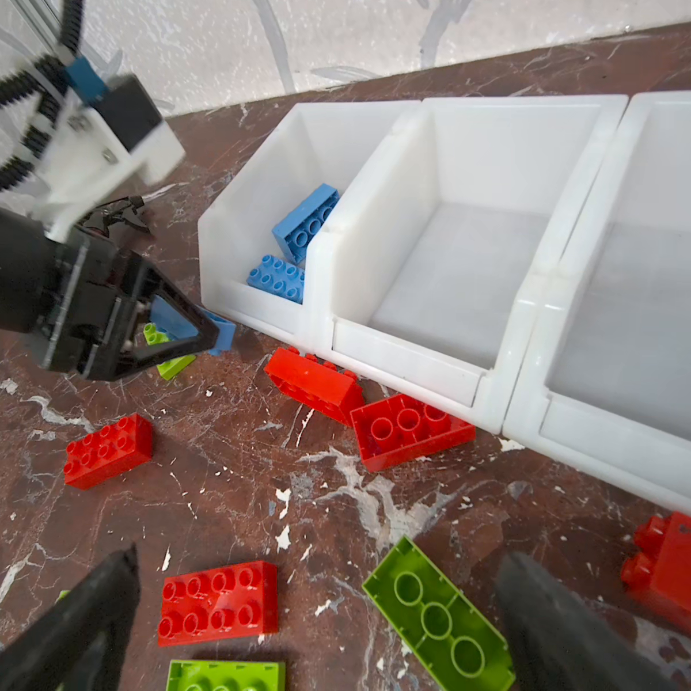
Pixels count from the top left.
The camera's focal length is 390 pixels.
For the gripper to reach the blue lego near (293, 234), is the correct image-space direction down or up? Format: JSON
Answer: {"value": "up"}
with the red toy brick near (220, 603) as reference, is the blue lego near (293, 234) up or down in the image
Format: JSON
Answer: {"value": "up"}
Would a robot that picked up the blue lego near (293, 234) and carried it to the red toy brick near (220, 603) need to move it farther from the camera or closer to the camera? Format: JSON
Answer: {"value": "closer"}
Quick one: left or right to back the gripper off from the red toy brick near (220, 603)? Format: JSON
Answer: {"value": "right"}
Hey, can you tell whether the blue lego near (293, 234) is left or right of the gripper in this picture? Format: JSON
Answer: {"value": "left"}
